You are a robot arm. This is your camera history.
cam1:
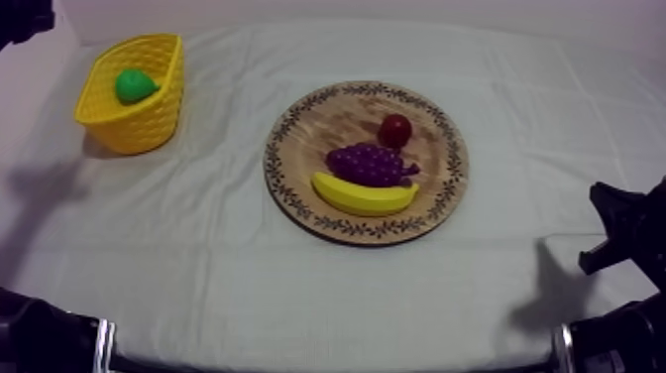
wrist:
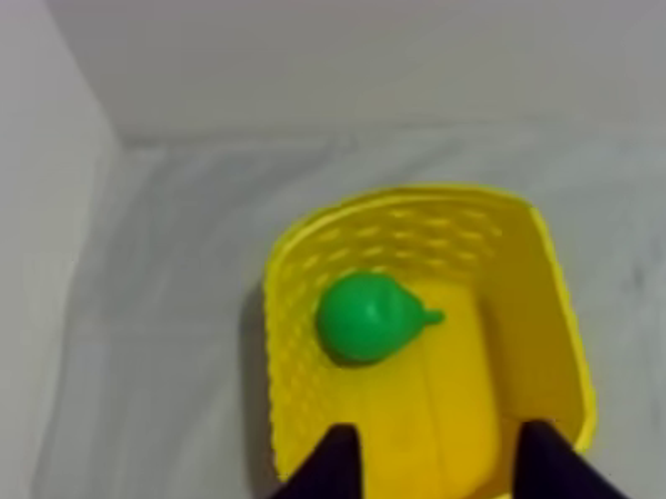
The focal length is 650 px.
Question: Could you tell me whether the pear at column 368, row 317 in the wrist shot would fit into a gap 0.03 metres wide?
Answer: No.

